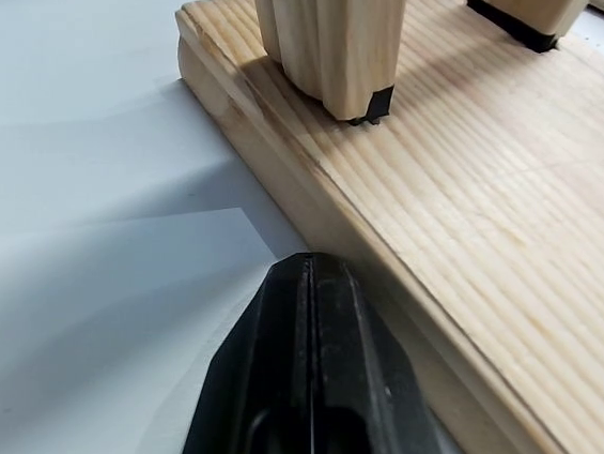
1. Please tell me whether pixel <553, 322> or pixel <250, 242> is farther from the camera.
Pixel <250, 242>.
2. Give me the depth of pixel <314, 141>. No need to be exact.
92mm.
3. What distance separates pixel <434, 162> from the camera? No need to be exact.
96mm.
